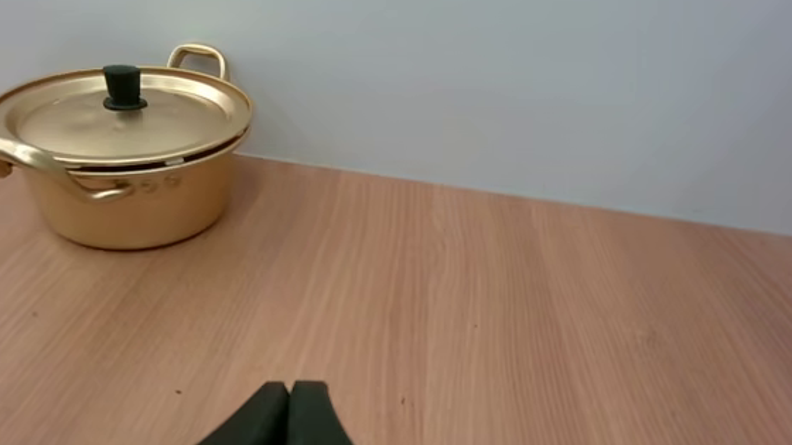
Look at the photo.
the pot how wide
Approx. 13.5 cm
What is the Euclidean distance between the pot near [120, 150] and the gold lid near [74, 115]?
Approx. 6.3 cm
